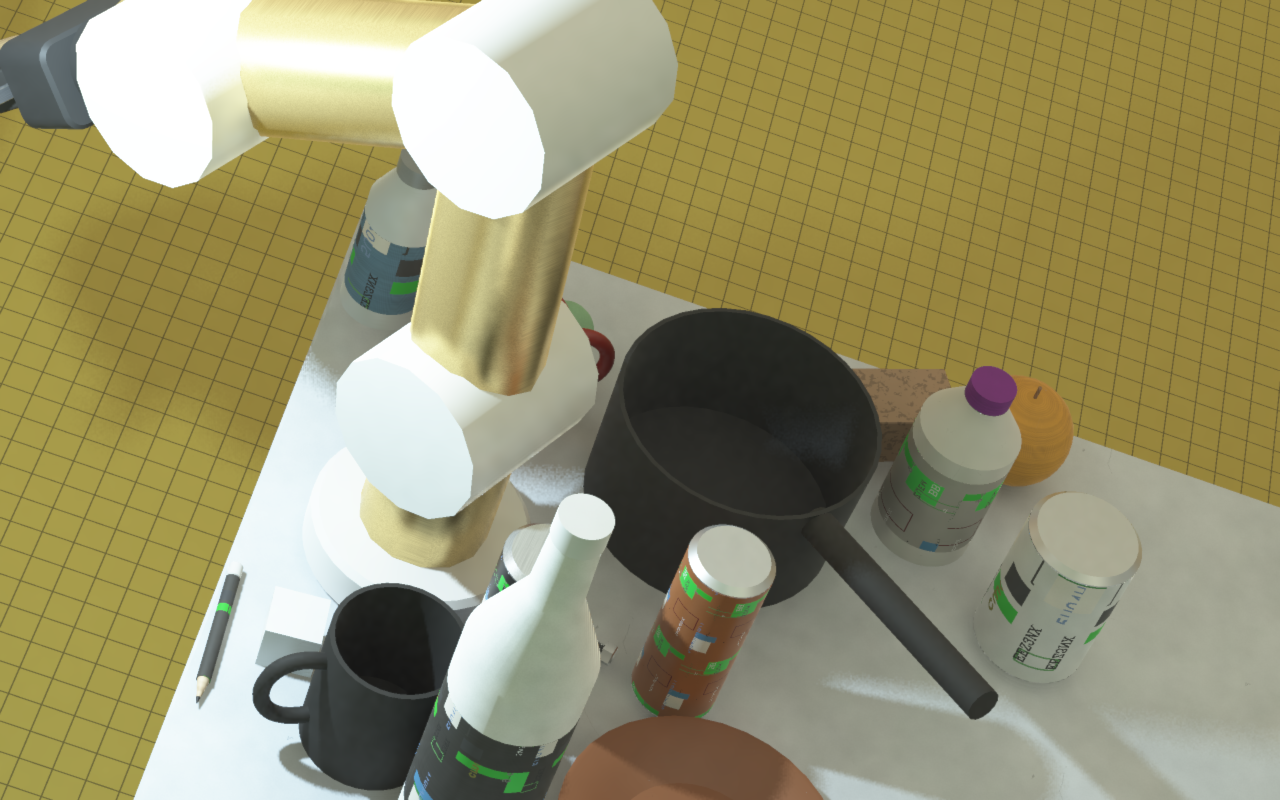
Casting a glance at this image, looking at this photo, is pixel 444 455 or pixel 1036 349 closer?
pixel 444 455

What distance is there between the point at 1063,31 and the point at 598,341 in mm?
1525

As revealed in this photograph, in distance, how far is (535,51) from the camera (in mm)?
1747

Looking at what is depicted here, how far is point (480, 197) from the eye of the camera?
1.79 meters

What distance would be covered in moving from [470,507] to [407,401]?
0.10 m

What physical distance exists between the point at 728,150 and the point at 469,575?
1321 mm

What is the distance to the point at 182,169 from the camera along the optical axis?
1.86m

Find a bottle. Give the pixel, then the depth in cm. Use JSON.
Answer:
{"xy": [389, 248], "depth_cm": 213.5}

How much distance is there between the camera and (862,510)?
2.20 metres

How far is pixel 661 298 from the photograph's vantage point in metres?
2.28

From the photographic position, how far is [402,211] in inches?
83.36

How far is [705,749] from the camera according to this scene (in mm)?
2022

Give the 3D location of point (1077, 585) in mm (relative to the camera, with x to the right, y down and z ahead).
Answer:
(266, 113, 2065)

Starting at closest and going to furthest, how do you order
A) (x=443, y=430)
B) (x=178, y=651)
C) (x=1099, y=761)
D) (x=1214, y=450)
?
(x=443, y=430) → (x=1099, y=761) → (x=178, y=651) → (x=1214, y=450)

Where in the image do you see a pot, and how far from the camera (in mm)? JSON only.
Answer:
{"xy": [757, 453], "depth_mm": 2202}

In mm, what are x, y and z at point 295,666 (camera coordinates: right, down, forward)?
(-193, 149, 1901)

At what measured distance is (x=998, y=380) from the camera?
2105 millimetres

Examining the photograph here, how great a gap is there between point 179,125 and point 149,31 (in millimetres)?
55

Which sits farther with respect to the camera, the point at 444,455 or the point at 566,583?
the point at 444,455
